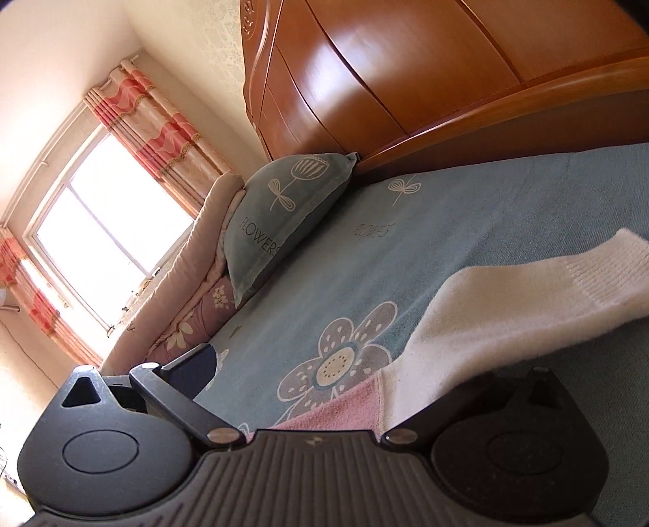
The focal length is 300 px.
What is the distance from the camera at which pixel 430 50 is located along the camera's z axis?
267 millimetres

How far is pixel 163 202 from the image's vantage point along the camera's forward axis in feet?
7.594

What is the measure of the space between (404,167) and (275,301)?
35.3cm

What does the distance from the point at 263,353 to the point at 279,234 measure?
1.064 feet

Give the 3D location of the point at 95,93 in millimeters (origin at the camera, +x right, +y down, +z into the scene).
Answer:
(-1929, -1633, 1752)

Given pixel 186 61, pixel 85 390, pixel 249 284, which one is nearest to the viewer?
pixel 85 390

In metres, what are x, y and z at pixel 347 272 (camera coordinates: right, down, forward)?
(0.047, -0.009, 0.424)

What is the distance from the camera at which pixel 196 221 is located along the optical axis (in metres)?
0.819

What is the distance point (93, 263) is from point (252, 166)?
170.4 centimetres

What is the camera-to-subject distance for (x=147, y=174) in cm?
223.1

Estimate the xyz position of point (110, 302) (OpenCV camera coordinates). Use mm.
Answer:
(-1879, 218, 2335)

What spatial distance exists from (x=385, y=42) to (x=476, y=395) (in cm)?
43.2

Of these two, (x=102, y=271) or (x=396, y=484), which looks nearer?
(x=396, y=484)

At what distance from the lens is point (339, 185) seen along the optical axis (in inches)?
26.91

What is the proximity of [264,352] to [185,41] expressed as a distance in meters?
1.763

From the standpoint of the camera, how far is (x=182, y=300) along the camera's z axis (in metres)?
0.840

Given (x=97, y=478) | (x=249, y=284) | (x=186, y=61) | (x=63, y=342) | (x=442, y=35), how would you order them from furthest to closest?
1. (x=63, y=342)
2. (x=186, y=61)
3. (x=249, y=284)
4. (x=442, y=35)
5. (x=97, y=478)

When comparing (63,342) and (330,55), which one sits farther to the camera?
(63,342)

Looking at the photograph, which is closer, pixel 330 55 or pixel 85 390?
pixel 85 390

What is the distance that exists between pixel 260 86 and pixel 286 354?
98.6 centimetres

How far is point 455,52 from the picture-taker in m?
0.240

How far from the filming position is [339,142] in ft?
2.234

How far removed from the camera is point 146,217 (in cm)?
230.4
